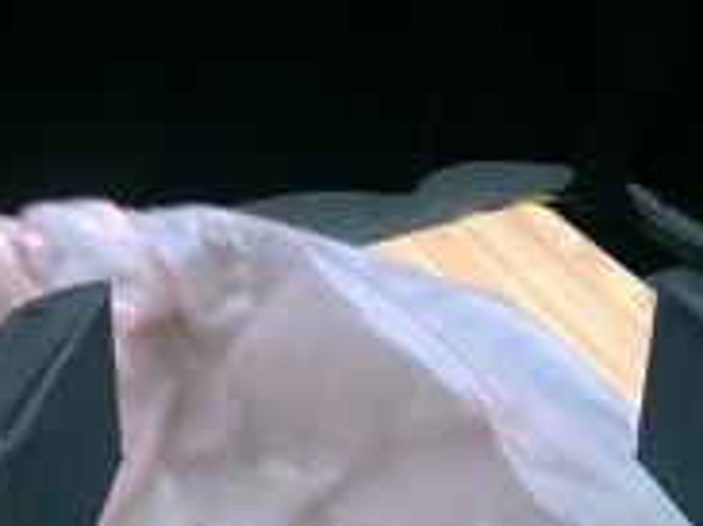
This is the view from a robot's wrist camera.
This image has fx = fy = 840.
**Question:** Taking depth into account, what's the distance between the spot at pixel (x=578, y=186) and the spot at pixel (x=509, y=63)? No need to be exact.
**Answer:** 0.3 metres

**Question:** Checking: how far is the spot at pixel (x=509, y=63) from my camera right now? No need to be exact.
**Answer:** 1.5 metres

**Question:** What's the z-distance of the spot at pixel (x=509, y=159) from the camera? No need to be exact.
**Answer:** 1.7 metres

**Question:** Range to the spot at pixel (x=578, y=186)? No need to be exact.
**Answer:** 1.7 metres

